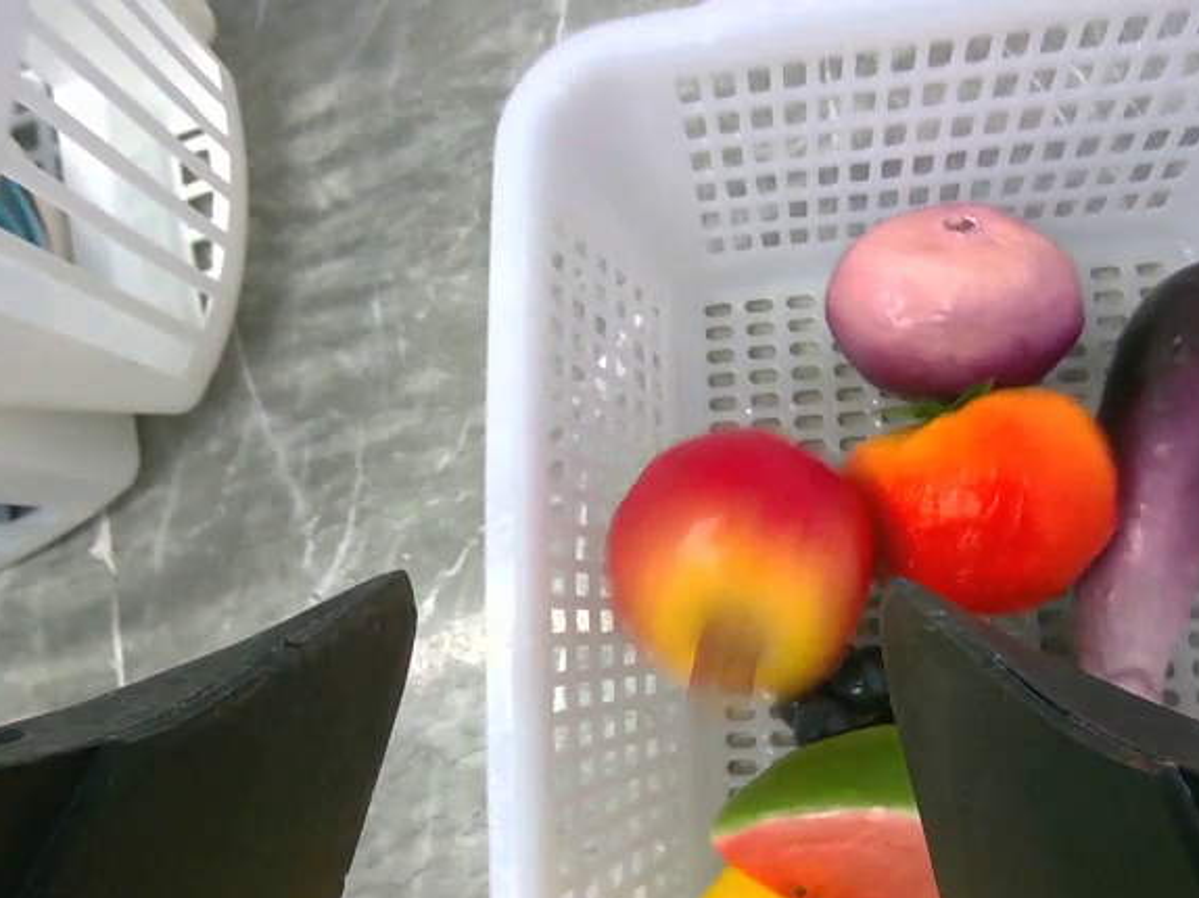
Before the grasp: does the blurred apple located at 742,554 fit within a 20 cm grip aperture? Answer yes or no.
Yes.
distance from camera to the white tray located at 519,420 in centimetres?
22.4
